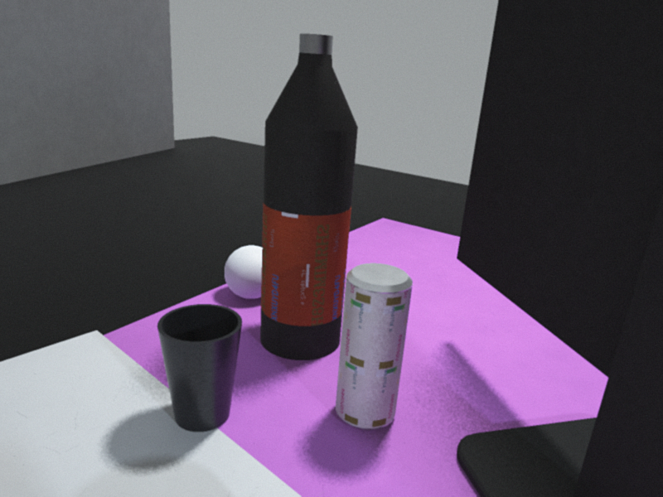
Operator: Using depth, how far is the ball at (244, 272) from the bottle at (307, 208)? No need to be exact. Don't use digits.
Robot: eighteen centimetres
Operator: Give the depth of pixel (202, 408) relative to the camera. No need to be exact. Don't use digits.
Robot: forty-one centimetres
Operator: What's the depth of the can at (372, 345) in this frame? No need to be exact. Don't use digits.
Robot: forty centimetres
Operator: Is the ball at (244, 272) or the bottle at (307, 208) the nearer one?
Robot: the bottle
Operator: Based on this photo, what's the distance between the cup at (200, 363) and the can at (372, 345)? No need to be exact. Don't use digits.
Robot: thirteen centimetres
